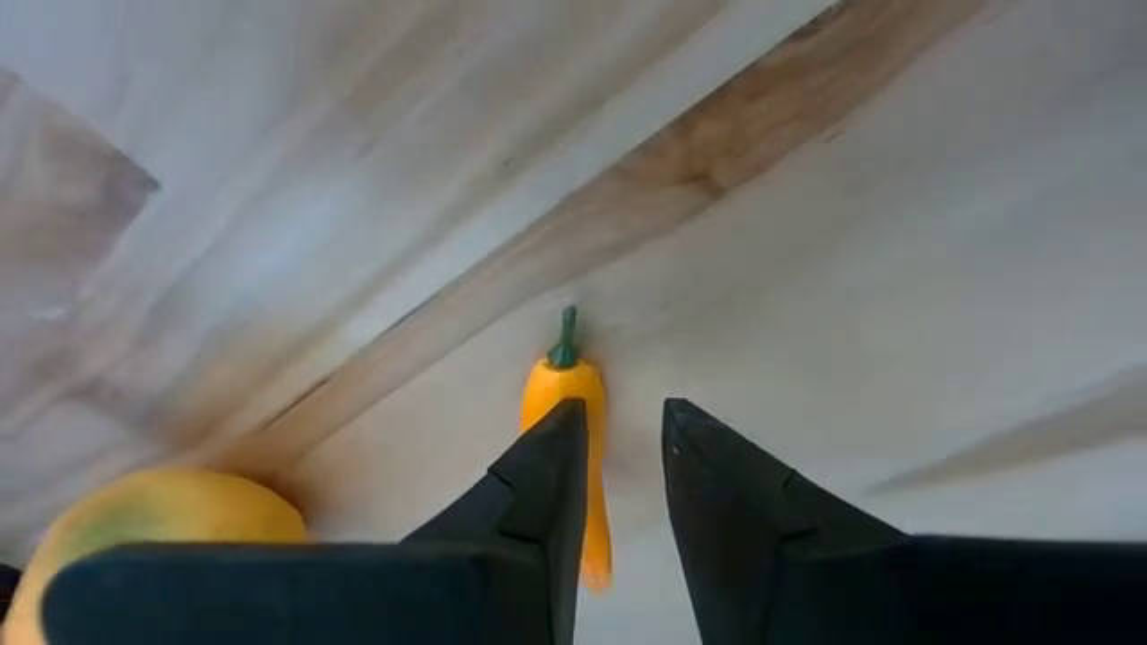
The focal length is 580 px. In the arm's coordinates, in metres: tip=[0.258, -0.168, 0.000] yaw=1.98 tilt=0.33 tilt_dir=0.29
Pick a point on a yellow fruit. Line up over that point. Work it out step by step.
Yellow fruit: at (162, 504)
Going straight down, the gripper lands at: (628, 362)
Offset right in the picture ≈ -0.099 m
Offset up in the picture ≈ -0.024 m
Picture right, in the arm's axes = (cos(yaw), sin(yaw)) = (cos(1.98), sin(1.98)) = (-0.398, 0.917)
Picture up, in the arm's axes = (-sin(yaw), cos(yaw)) = (-0.917, -0.398)
Move = offset right × picture right + offset up × picture up = -0.099 × (-0.398, 0.917) + (-0.024) × (-0.917, -0.398) = (0.061, -0.081) m
New position = tip + move = (0.258, -0.168) + (0.061, -0.081) = (0.319, -0.249) m
Length of the move = √(0.061² + (-0.081)²) = 0.101 m
Lined up to begin with (within 0.02 m)? 0.101 ≥ 0.02, so no
